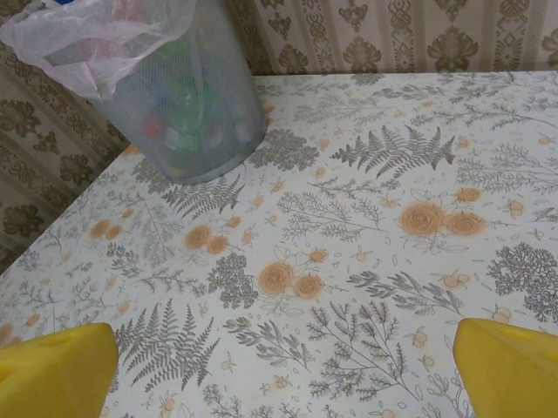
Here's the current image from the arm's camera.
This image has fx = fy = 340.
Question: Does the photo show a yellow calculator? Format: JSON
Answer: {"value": false}

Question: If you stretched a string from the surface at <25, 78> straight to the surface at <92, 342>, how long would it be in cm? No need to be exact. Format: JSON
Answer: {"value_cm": 74}

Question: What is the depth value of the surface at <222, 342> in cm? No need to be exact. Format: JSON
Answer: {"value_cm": 36}

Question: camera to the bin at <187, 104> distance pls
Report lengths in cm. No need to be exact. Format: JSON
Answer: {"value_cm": 44}

